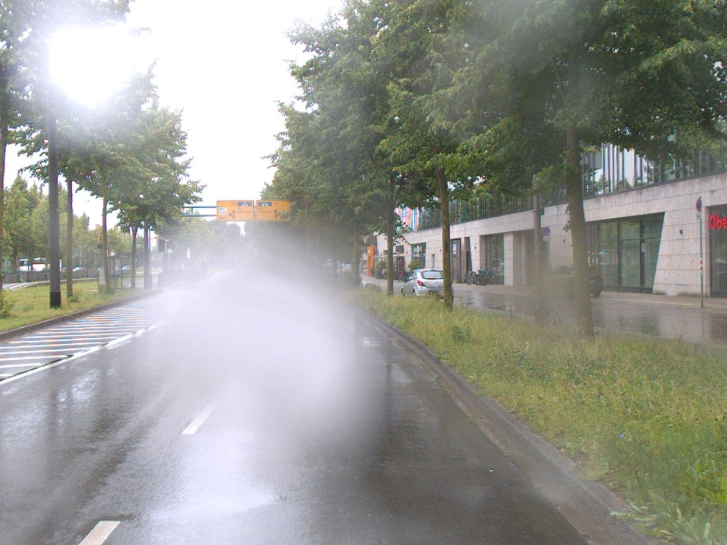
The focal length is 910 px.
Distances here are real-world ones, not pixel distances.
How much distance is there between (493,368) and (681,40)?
205 inches

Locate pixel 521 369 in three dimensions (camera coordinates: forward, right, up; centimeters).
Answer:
(1077, 185, -108)

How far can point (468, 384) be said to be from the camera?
37.7 ft

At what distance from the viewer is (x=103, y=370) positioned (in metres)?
49.9

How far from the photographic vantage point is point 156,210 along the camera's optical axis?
51.5 m

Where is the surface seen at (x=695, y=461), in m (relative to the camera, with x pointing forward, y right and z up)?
(5.90, 2.12, -1.15)

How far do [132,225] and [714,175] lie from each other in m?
32.3

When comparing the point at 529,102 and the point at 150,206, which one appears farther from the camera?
the point at 150,206

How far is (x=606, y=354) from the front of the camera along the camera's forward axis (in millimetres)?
12822

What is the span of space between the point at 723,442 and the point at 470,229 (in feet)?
224

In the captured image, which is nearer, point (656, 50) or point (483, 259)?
point (656, 50)

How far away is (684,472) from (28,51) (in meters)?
20.0

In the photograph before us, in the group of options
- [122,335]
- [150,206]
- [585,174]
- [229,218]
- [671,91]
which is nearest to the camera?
[671,91]

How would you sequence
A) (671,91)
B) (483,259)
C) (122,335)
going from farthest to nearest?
(483,259)
(122,335)
(671,91)

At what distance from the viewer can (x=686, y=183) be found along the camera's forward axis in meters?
38.7

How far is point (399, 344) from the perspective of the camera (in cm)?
2283

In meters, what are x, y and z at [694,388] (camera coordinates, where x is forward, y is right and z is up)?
(9.17, 3.28, -1.10)

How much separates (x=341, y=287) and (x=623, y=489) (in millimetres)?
38321

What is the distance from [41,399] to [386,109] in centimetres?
1638

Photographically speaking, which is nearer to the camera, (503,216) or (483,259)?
(503,216)

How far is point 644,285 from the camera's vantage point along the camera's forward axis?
43292 mm

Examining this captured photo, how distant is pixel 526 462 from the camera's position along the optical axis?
25.1ft

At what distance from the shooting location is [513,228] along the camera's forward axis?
63880 millimetres
